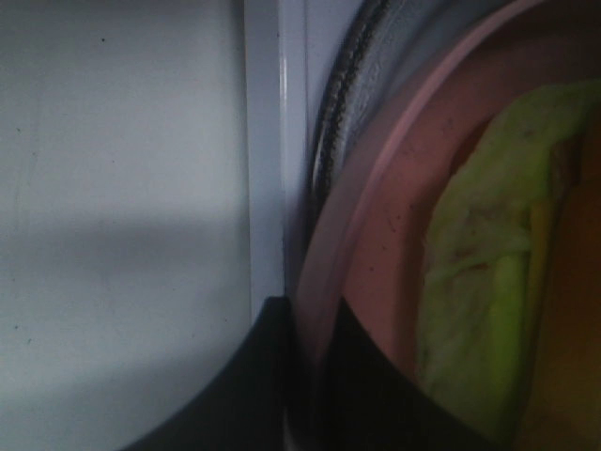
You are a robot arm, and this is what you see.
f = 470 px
Taking 6 cm as the threshold, is point [29, 320] beyond it from the camera?
Yes.

Taking 13 cm as the threshold, is point [342, 420] beyond it from the camera?
No.

Taking 30 cm as the threshold, is point [187, 242] beyond it from the camera?
No.

Taking 30 cm as the threshold, is point [202, 51] beyond it from the camera?
No.

